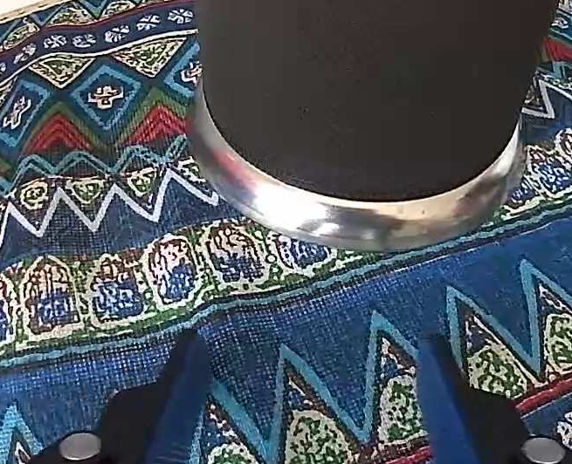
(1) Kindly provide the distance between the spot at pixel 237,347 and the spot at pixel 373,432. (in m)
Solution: About 0.040 metres apart.
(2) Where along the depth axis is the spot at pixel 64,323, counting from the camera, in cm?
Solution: Approximately 13.4 centimetres.
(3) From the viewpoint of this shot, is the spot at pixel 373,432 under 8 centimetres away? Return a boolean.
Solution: false
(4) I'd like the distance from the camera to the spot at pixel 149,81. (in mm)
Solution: The depth is 198 millimetres.
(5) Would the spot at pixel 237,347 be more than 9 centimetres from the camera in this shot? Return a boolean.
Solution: true
